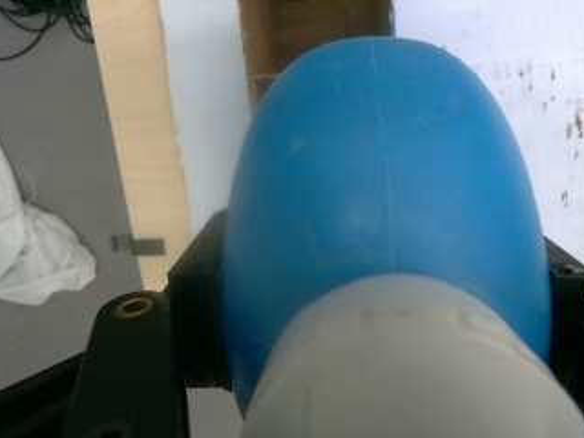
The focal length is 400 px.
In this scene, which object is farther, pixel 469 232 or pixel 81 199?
pixel 81 199

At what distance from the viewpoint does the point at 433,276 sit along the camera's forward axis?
6.5cm

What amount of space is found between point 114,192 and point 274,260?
1269 mm

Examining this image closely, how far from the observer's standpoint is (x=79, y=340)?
4.399ft

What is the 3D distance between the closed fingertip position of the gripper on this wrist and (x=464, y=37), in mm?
370

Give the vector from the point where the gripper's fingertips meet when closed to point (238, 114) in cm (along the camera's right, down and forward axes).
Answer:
(-7.7, -12.4, 33.5)

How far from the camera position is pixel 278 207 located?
0.073 m

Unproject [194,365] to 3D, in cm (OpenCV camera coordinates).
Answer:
(-2.0, 3.1, 8.4)

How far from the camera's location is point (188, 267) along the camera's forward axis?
82 millimetres

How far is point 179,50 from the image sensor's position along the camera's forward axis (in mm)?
446

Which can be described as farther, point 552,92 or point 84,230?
point 84,230

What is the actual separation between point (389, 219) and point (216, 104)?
415 mm

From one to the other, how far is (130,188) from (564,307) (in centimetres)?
49.3

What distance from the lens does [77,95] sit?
1187mm

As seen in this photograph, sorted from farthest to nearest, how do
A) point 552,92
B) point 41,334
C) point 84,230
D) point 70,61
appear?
1. point 41,334
2. point 84,230
3. point 70,61
4. point 552,92

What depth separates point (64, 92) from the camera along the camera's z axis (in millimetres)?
1190

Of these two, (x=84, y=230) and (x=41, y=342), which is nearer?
(x=84, y=230)

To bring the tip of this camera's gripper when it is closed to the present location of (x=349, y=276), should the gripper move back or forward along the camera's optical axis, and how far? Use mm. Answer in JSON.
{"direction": "back", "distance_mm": 46}

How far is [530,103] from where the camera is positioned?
15.30 inches

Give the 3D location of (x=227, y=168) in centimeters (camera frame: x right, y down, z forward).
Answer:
(-7.3, -5.7, 46.0)

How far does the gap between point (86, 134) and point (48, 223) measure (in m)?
0.301

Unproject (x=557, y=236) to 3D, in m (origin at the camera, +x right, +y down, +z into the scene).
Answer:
(0.290, 0.019, 0.408)

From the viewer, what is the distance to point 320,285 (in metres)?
0.068

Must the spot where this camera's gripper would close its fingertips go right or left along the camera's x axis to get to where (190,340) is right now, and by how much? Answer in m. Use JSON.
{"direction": "left", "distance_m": 0.039}

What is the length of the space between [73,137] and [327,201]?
4.367ft

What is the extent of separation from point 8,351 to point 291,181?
167.7cm

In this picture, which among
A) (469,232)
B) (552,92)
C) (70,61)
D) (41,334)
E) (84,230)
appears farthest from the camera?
(41,334)
